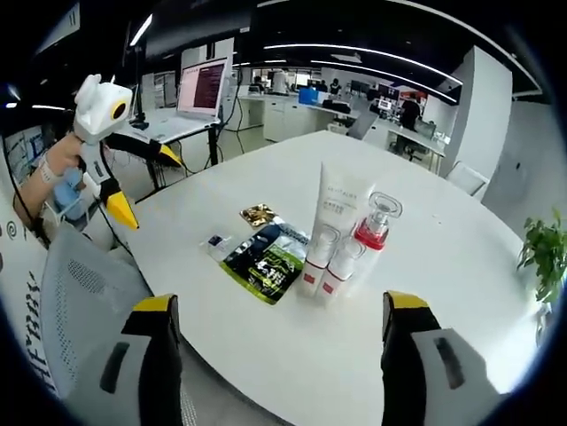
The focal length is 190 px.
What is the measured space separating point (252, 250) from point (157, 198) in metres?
0.320

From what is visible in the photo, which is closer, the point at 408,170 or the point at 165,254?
the point at 165,254

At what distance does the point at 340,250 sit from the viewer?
187 mm

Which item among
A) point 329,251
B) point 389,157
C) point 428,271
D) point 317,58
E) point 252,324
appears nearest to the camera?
point 329,251

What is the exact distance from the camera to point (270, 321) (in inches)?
8.84

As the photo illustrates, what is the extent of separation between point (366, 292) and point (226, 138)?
3371mm

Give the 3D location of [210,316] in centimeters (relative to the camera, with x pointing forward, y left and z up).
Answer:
(22.0, 9.9, -14.4)

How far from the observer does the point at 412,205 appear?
1.603 ft

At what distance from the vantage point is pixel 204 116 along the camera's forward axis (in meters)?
0.580

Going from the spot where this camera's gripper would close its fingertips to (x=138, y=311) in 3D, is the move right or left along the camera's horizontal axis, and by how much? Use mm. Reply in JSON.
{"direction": "left", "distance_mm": 90}

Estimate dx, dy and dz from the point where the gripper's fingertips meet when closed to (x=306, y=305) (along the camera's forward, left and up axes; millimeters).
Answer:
(119, -26, -79)

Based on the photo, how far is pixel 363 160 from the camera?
74.8 cm

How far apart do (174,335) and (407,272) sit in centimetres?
38.1

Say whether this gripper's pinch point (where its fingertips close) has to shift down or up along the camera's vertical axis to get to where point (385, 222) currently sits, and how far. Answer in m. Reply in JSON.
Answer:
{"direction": "up", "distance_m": 0.046}

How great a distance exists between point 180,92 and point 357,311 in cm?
96.9

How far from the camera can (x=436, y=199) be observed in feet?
1.803

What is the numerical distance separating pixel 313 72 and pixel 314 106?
3442mm

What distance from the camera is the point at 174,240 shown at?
32.2 cm

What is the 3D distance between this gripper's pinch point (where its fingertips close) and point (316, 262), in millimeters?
83

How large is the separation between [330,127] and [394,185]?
181.1cm

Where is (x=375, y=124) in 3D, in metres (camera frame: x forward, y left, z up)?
(1.888, -1.141, 1.073)

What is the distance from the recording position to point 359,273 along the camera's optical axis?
21.0 centimetres

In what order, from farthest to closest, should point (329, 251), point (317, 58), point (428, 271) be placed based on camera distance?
point (317, 58)
point (428, 271)
point (329, 251)

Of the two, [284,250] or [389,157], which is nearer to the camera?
[284,250]

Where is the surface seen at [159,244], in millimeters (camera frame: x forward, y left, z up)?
(309, 241, -62)

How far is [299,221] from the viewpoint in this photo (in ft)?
1.294
